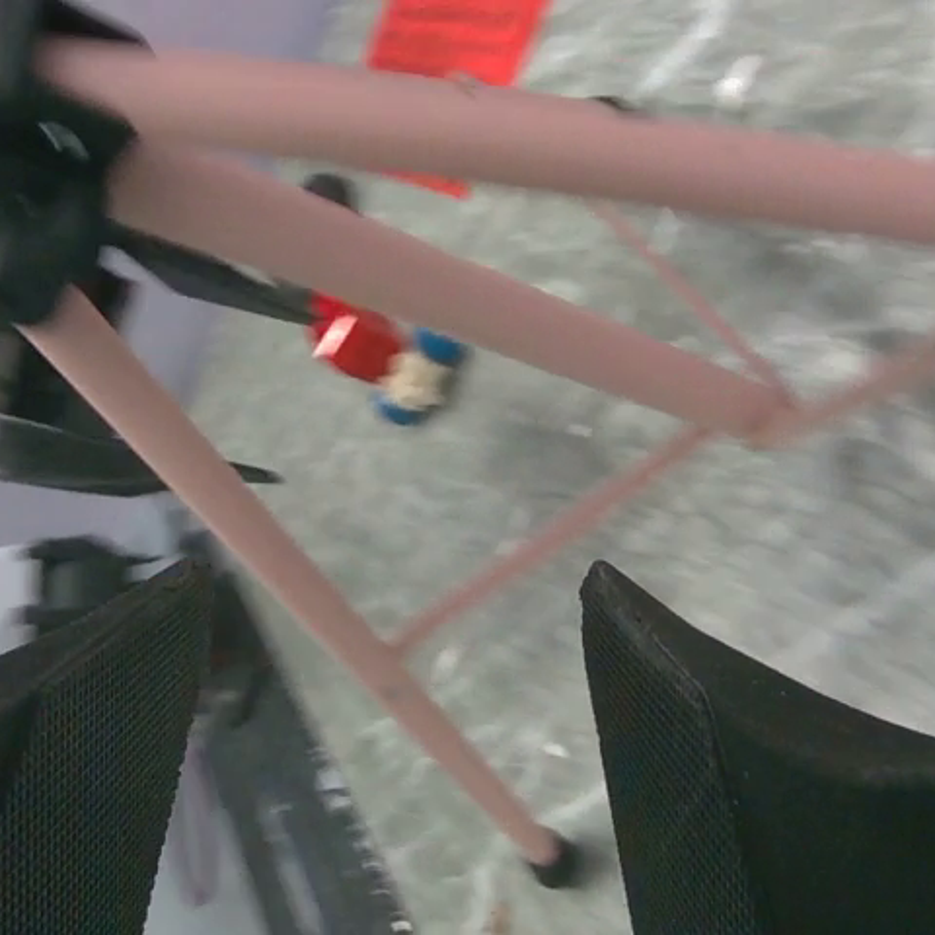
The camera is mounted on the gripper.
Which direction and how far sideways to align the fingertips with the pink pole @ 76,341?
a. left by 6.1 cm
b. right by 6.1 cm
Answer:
a.
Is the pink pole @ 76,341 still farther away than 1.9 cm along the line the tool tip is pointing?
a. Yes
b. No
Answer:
a.
